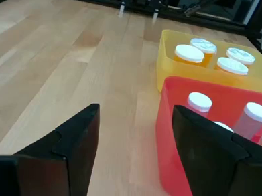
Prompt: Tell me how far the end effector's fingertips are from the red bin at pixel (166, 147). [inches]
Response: The fingertips are 5.0 in from the red bin at pixel (166, 147).

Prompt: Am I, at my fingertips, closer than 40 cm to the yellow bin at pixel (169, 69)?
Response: yes

